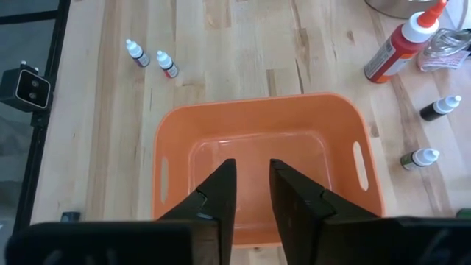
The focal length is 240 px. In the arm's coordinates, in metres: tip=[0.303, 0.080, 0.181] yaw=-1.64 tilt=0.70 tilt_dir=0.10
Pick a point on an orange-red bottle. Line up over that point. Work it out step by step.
Orange-red bottle: at (406, 43)
Spot straight below the gripper: (265, 197)
Error right in the picture: about 0.155 m
Error up in the picture: about 0.151 m
Picture right, in the arm's axes = (cos(yaw), sin(yaw)) = (cos(-1.64), sin(-1.64)) = (-0.069, -0.998)
Picture up, in the arm's axes = (-sin(yaw), cos(yaw)) = (0.998, -0.069)
Move = error right * picture right + error up * picture up = 0.155 * (-0.069, -0.998) + 0.151 * (0.998, -0.069) = (0.140, -0.165) m
Goal = tip + move = (0.303, 0.080) + (0.140, -0.165) = (0.443, -0.085) m
Distance to move = sqrt(0.140^2 + (-0.165)^2) = 0.216 m
Lined up before moving (within 0.02 m)? 0.216 >= 0.02, so no
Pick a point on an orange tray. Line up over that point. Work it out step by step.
Orange tray: at (303, 129)
Spot straight below the gripper: (265, 197)
Error right in the picture: about 0.051 m
Error up in the picture: about 0.082 m
Picture right, in the arm's axes = (cos(yaw), sin(yaw)) = (cos(-1.64), sin(-1.64)) = (-0.069, -0.998)
Picture up, in the arm's axes = (-sin(yaw), cos(yaw)) = (0.998, -0.069)
Move = error right * picture right + error up * picture up = 0.051 * (-0.069, -0.998) + 0.082 * (0.998, -0.069) = (0.078, -0.057) m
Goal = tip + move = (0.303, 0.080) + (0.078, -0.057) = (0.381, 0.023) m
Distance to move = sqrt(0.078^2 + (-0.057)^2) = 0.097 m
Lined up before moving (within 0.02 m)? 0.097 >= 0.02, so no
